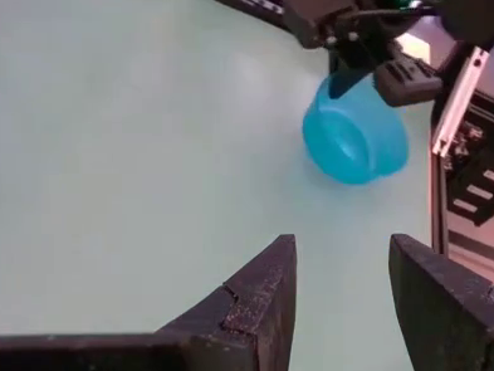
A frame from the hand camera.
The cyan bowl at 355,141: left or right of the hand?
Looks like right.
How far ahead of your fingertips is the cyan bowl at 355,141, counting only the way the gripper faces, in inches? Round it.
Estimated 13 in.
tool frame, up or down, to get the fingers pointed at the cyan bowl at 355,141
It's down.
